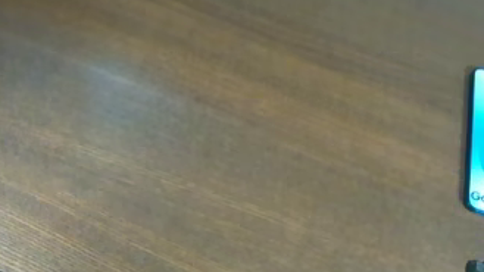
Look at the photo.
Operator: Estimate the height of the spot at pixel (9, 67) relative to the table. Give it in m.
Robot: Around 0.000 m.
